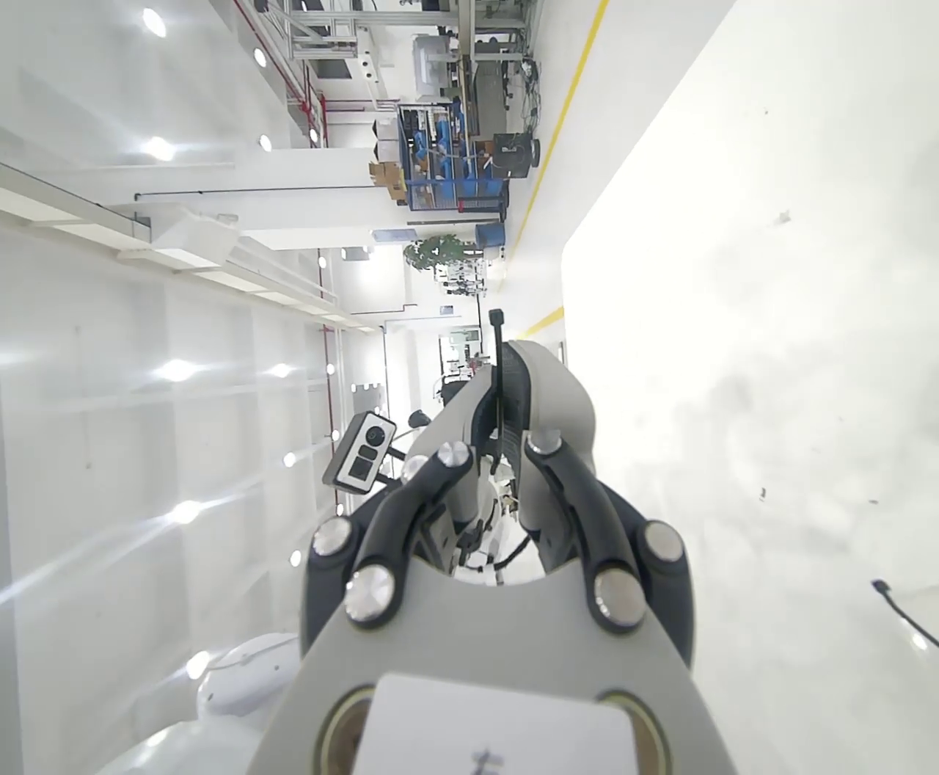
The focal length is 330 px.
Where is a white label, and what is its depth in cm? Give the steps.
Pixel: (422, 727)
Edge pixels: (366, 724), (630, 724)
Apparent size = 630 - 366 = 264 px
Real size: about 3.6 cm
Depth = focal length * real size / apparent size = 330 * 3.6 / 264 = 4.5 cm
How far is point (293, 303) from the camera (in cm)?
591.2
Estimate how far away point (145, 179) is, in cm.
412.3
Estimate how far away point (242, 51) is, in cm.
473.5
